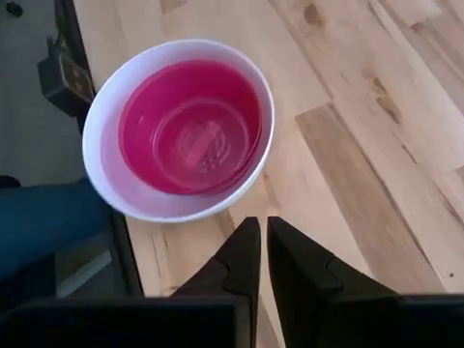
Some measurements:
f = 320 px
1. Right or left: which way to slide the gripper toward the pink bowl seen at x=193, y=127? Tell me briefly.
Left, as far as I can tell.
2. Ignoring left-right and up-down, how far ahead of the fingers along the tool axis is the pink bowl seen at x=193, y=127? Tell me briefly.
20.5 cm from the fingertips.
